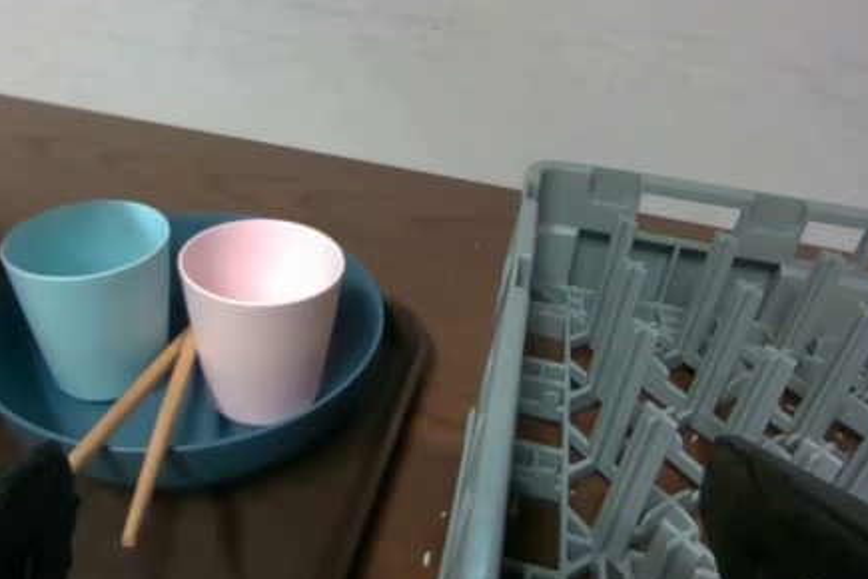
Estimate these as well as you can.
How far laterally do the gripper fingers have to travel to be aligned with the dark-blue dish located at x=222, y=450? Measure in inches. Return JSON. Use signs: + is right.
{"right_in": -2.5}
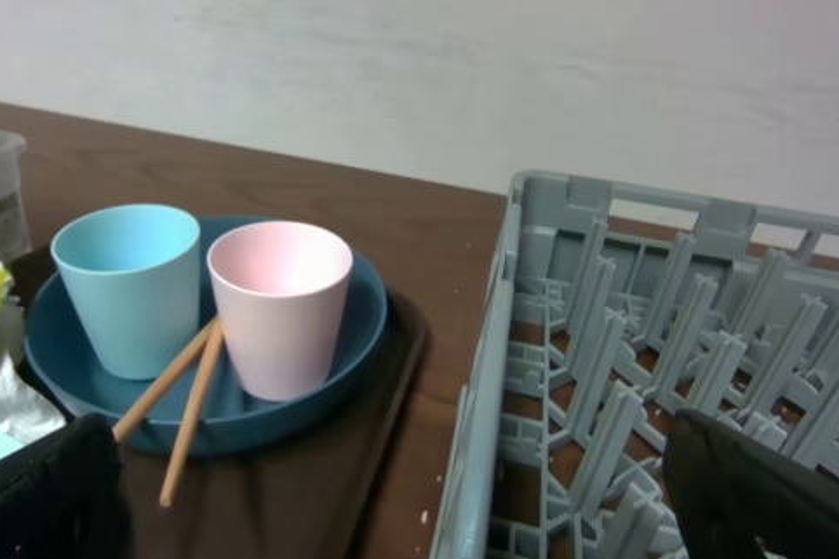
How far laterally do the gripper fingers have to travel to be aligned with the light-blue cup located at x=126, y=251? Measure in inches. Return JSON. Count right as positive.
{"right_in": -5.9}
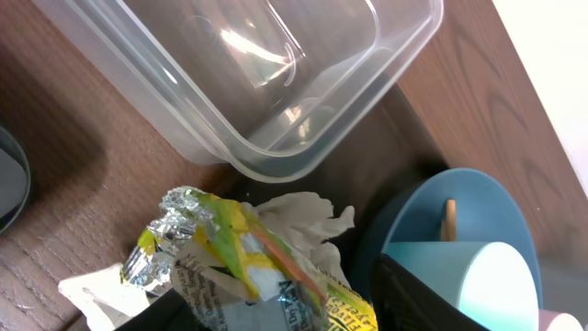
How far laterally do the gripper fingers have to travel to be aligned with the silver wrapper located at x=145, y=271? Measure in inches. Return JSON. Use signs: + is right.
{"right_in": -2.3}
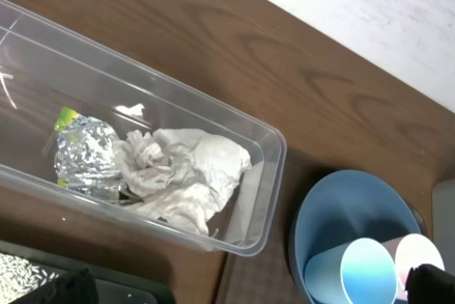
How far laterally do the gripper fingers have to travel to be aligned with the pink cup located at x=411, y=249? Measure in inches. Return JSON. Positive means right.
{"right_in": 7.3}
